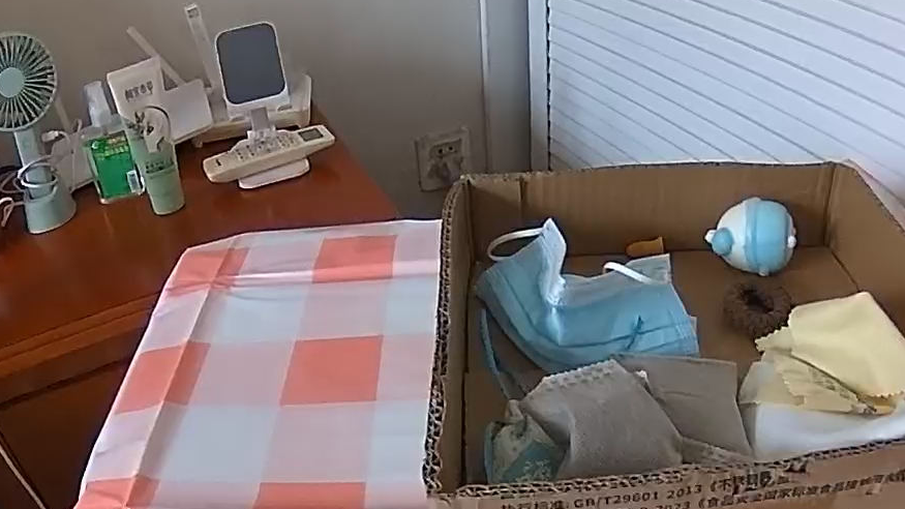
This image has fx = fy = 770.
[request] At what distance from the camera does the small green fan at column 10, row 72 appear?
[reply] Approximately 0.619 m.
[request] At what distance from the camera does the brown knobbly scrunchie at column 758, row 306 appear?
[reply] Approximately 0.437 m.
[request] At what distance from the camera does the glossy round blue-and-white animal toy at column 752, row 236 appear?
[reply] Approximately 0.444 m.
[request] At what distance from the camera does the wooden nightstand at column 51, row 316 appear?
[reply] Approximately 0.589 m.
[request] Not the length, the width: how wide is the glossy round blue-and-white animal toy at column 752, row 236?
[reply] Approximately 0.048 m.
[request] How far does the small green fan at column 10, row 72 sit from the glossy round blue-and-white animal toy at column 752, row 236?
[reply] Approximately 0.708 m.
